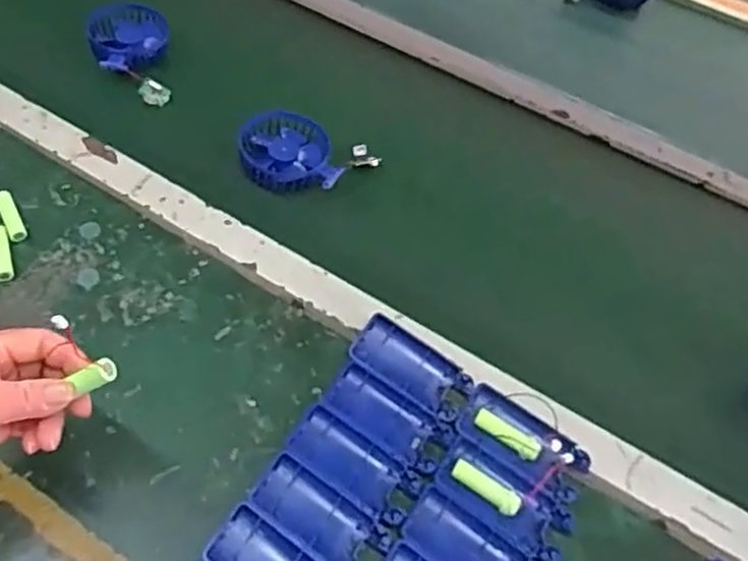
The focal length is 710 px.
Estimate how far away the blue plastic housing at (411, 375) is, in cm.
56.2
